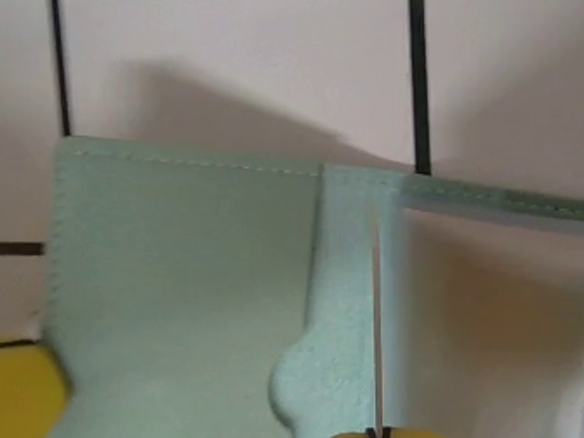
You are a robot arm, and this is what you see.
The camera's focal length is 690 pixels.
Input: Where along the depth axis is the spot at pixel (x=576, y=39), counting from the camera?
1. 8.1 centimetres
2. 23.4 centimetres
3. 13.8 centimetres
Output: 3
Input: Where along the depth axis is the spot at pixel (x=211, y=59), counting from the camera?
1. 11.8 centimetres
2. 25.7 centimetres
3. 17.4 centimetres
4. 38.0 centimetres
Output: 3
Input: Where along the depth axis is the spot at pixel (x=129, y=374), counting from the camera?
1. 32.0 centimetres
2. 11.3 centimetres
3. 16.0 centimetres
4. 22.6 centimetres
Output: 3
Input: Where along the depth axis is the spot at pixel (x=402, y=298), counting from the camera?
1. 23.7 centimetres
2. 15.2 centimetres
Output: 2
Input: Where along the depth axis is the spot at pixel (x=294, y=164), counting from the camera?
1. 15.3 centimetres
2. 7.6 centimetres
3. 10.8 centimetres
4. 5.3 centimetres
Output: 1
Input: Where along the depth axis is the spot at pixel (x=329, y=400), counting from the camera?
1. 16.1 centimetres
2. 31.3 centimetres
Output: 1
